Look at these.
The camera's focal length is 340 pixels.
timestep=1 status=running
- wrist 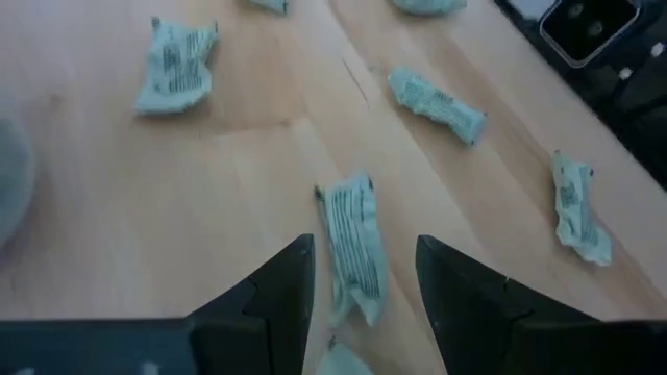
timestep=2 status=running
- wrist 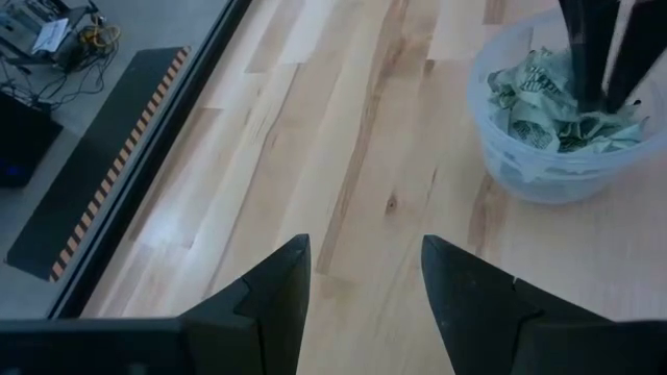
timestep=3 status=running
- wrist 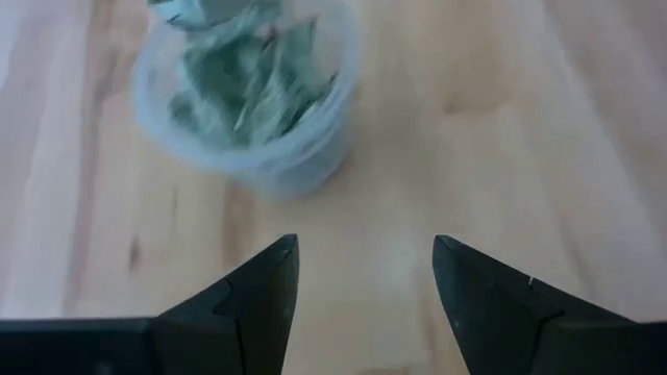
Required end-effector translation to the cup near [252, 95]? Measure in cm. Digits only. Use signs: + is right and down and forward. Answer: (-5.0, -4.4, +6.7)
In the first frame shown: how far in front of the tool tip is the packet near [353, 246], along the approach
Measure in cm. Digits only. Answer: 1.3
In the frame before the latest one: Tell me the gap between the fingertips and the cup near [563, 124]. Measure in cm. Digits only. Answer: 15.0
